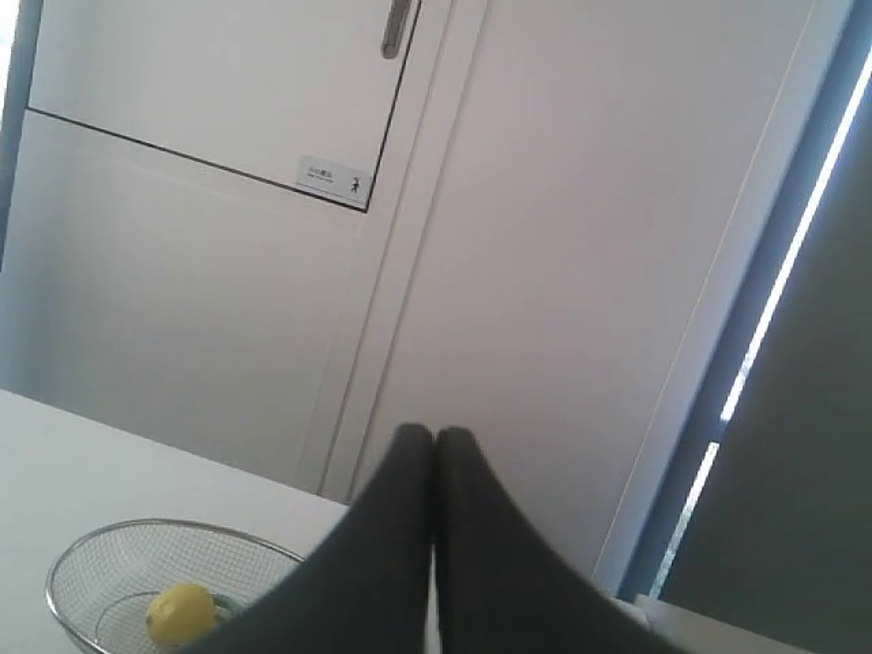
Q1. Report the longest visible dimension of the small pale sticker. Round it. Answer in a sentence.
A1. The longest side of the small pale sticker is approximately 14 centimeters.

Q2. Length of the straight line joining the lemon at (180, 616) and the small pale sticker at (331, 180)? Round it. Answer in a sentence.
A2. As the crow flies, the lemon at (180, 616) to the small pale sticker at (331, 180) is 80 centimeters.

